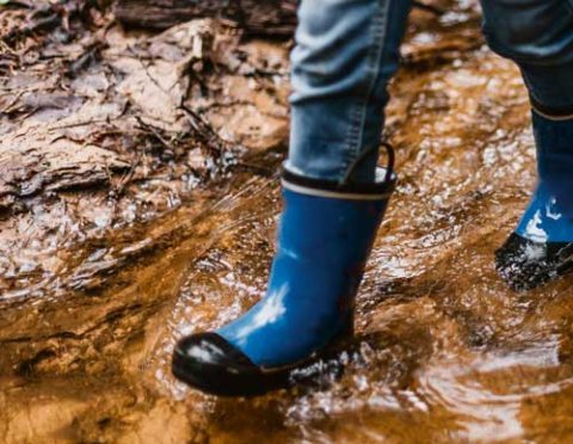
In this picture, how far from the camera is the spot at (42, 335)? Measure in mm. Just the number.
1082

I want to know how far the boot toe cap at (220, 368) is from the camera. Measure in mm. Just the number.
930

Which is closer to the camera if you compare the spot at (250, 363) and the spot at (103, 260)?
spot at (250, 363)

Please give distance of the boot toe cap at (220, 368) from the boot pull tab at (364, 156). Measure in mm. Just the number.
201

